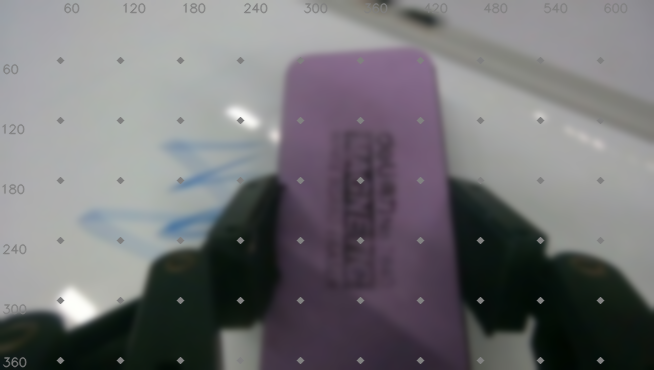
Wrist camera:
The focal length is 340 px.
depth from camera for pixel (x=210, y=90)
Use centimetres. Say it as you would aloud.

fifteen centimetres

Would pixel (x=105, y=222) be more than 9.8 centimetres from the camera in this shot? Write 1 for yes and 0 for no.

1

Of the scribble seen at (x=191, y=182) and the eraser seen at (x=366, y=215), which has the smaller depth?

the eraser

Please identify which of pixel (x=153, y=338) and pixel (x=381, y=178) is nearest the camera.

pixel (x=153, y=338)

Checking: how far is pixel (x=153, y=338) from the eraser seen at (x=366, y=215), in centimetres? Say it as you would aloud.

five centimetres

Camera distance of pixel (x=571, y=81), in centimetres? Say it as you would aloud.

fourteen centimetres

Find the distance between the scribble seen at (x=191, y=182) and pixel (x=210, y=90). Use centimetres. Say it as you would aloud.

four centimetres

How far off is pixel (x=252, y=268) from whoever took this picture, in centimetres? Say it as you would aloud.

seven centimetres

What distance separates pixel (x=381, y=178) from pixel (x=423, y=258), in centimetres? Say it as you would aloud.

two centimetres

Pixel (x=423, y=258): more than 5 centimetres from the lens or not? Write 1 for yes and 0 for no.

1

